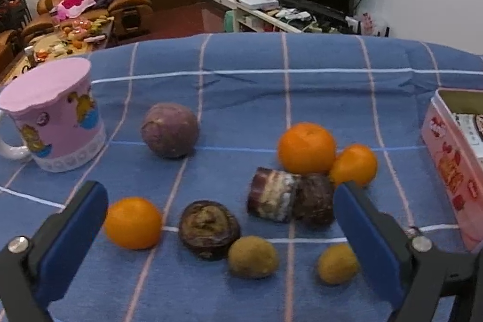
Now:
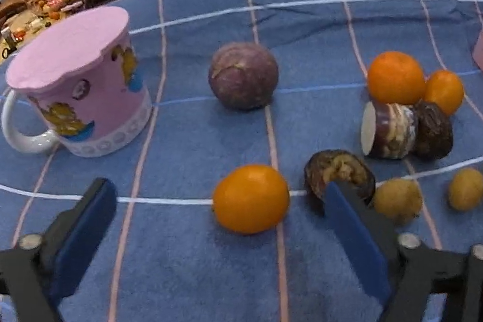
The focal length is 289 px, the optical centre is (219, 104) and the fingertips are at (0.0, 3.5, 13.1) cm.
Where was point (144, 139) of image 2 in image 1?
[88, 167]
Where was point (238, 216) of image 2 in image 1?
[117, 232]
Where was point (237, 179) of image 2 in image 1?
[123, 205]
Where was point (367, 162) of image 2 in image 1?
[245, 218]
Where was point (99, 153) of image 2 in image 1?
[55, 169]
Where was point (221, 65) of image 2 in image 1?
[147, 119]
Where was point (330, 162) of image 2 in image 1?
[199, 210]
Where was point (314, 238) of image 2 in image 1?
[173, 266]
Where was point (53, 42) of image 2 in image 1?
[29, 79]
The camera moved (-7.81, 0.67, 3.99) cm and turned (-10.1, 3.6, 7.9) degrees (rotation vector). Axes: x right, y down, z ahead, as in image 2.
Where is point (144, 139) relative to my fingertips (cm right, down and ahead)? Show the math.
Match in image 1: (88, 167)
Lens distortion: too large to triangulate
Estimated depth ≈ 21.3 cm
Right of the camera ≈ -5.7 cm
Down from the camera ≈ 2.7 cm
From the fingertips = (right, down, depth) - fingertips = (-5.7, 2.7, 21.3) - (0.0, 3.5, 13.1) = (-5.7, -0.8, 8.2) cm
Would closing now pinch that exact spot? no
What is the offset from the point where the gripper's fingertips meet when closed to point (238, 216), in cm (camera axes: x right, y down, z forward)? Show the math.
Match in image 1: (117, 232)
Lens distortion: too large to triangulate
Estimated depth ≈ 13.7 cm
Right of the camera ≈ 0.9 cm
Down from the camera ≈ 5.7 cm
From the fingertips = (right, down, depth) - fingertips = (0.9, 5.7, 13.7) - (0.0, 3.5, 13.1) = (0.9, 2.2, 0.6) cm
Would closing now pinch that exact spot? no
